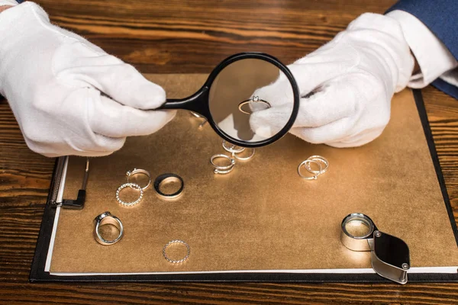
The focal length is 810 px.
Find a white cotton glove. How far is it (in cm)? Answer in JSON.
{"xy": [343, 85], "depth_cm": 63.5}
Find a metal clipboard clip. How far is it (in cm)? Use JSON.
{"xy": [57, 184], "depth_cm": 65.2}
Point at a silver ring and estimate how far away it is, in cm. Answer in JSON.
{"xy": [104, 221], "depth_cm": 63.3}
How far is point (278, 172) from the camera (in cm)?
67.0
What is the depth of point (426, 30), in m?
0.717
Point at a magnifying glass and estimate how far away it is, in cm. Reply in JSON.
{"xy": [243, 98], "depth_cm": 61.2}
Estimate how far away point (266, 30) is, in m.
0.798
